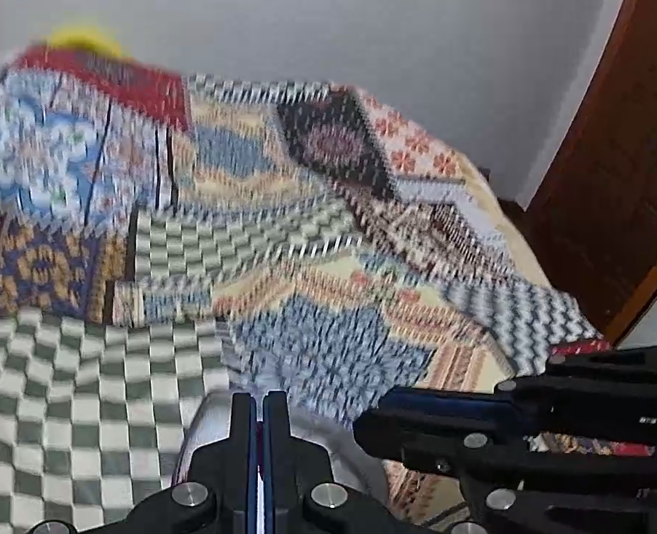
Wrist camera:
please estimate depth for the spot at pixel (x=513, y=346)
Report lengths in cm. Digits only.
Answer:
30.1
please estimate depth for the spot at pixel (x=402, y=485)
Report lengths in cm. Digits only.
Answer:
21.3
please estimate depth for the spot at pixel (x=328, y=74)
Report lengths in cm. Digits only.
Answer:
138.1
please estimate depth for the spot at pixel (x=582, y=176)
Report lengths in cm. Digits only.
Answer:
183.4
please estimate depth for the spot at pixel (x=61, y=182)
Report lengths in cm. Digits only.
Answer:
34.8
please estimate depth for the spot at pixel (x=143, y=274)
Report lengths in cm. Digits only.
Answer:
33.0
